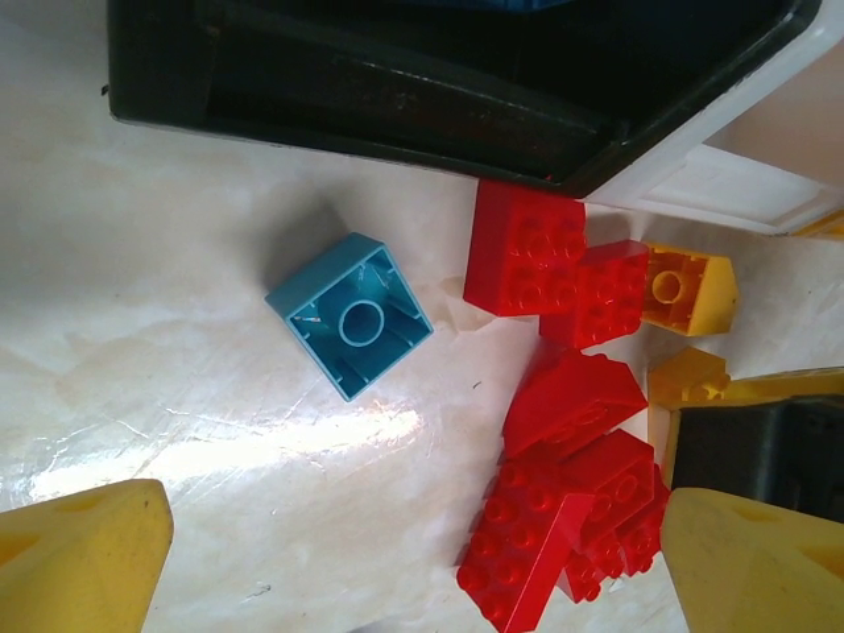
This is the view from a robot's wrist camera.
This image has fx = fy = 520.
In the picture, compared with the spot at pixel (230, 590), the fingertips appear higher.
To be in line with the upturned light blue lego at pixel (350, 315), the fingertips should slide 2 cm left.
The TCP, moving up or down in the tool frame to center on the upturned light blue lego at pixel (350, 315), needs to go 1 cm up.
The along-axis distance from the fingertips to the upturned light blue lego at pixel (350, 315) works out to 6 cm.
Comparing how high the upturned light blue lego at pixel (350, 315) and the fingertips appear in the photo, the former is higher.
